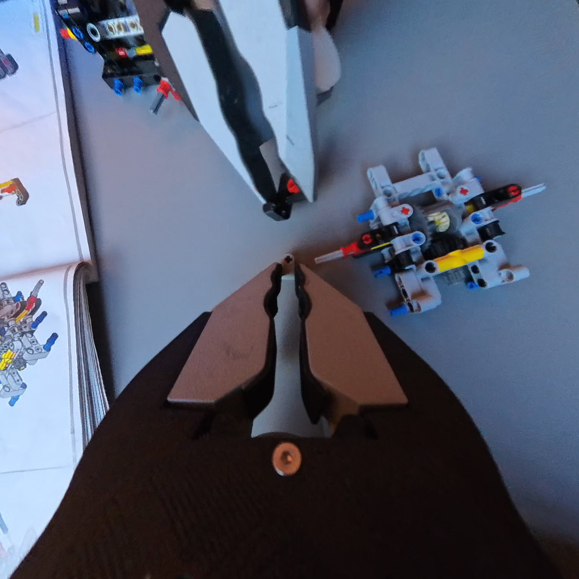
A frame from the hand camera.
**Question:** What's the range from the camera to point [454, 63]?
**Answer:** around 167 millimeters

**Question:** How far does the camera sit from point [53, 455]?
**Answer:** around 139 millimeters

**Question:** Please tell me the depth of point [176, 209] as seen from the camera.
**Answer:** around 169 millimeters

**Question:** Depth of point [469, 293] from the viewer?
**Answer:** around 143 millimeters

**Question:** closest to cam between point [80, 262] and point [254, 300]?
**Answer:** point [254, 300]

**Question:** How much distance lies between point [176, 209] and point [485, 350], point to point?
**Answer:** around 212 millimeters

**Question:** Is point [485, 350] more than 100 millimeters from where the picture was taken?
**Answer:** yes

